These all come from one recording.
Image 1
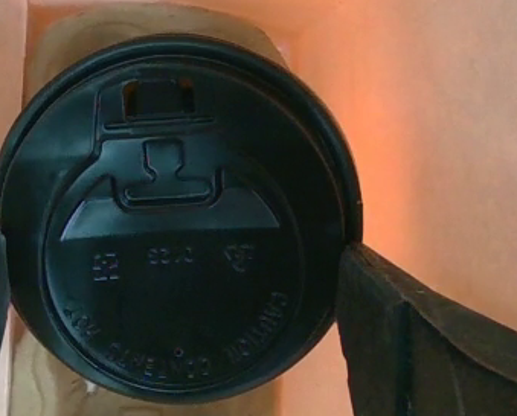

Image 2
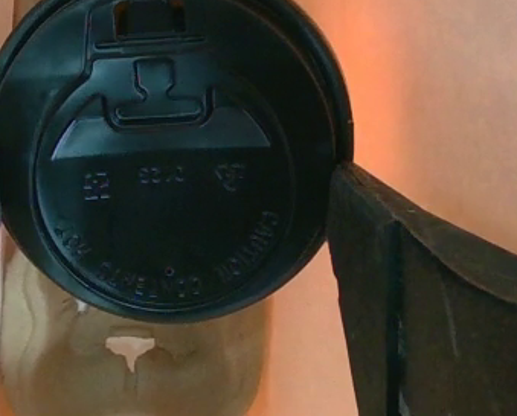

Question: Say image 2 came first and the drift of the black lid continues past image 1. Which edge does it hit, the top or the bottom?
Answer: the bottom

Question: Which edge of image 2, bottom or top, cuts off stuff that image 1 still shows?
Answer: top

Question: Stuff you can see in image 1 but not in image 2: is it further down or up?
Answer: up

